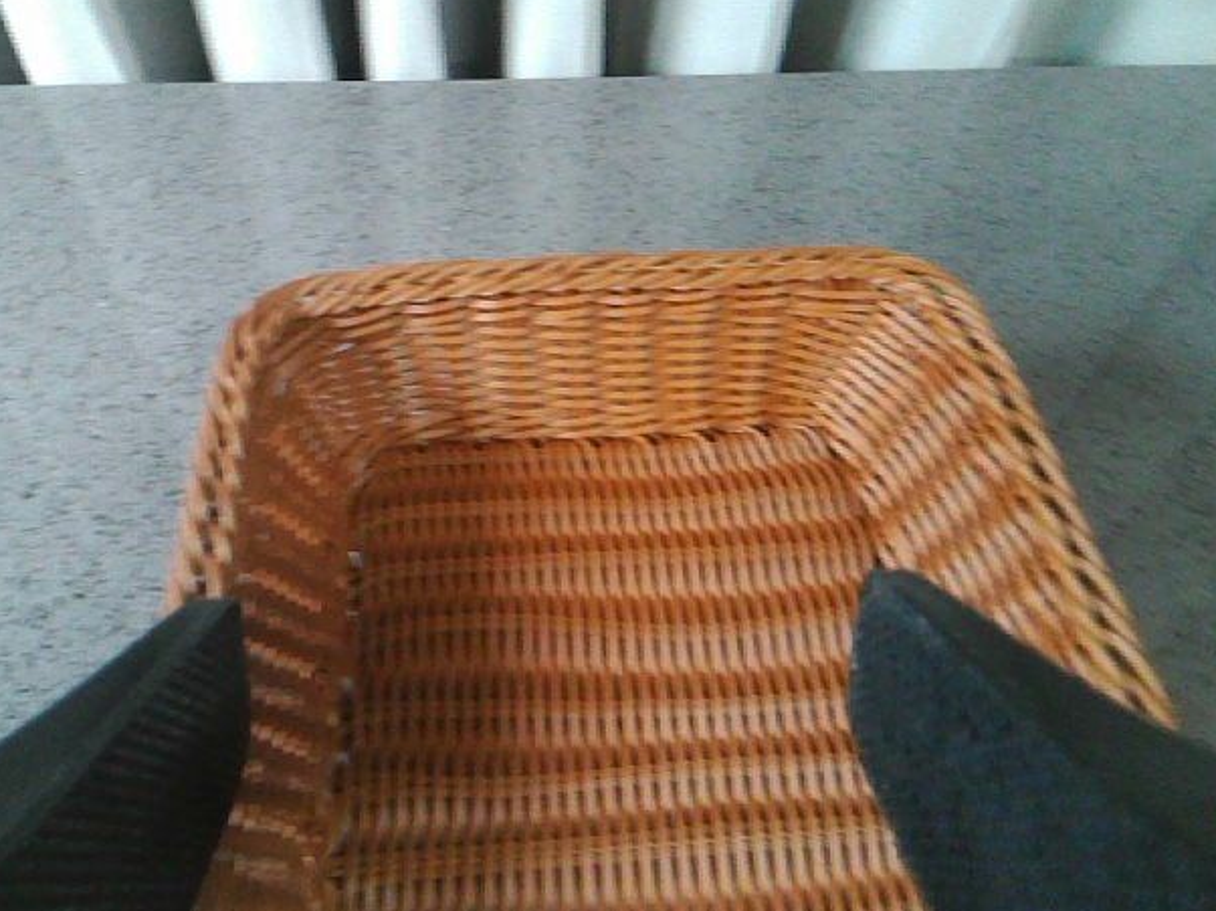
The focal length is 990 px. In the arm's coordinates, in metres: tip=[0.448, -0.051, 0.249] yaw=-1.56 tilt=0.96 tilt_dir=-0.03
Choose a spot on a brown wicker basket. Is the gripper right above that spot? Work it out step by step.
Brown wicker basket: at (544, 520)
Spot straight below the gripper: (507, 906)
Gap right in the image ≈ 0.006 m
Gap up in the image ≈ 0.115 m
Image right, in the arm's axes = (cos(yaw), sin(yaw)) = (cos(-1.56), sin(-1.56)) = (0.011, -1.000)
Image up, in the arm's axes = (-sin(yaw), cos(yaw)) = (1.000, 0.011)
Move = gap right × image right + gap up × image up = 0.006 × (0.011, -1.000) + 0.115 × (1.000, 0.011) = (0.115, -0.005) m
Target = tip + move = (0.448, -0.051) + (0.115, -0.005) = (0.563, -0.056) m
Distance to move = √(0.115² + (-0.005)²) = 0.115 m
Lined up (within 0.02 m)? 0.115 ≥ 0.02, so no
